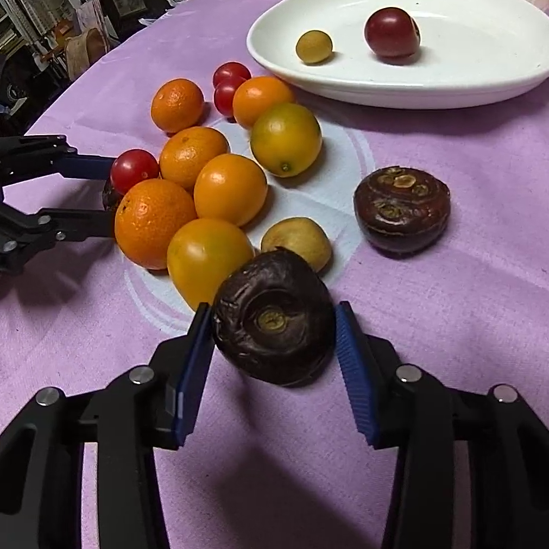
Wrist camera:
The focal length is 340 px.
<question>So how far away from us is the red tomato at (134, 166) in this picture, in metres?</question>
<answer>0.166</answer>
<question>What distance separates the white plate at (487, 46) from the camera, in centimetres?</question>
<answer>19.3</answer>
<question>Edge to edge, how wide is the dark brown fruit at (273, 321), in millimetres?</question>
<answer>41</answer>
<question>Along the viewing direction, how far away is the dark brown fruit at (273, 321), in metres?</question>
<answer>0.105</answer>
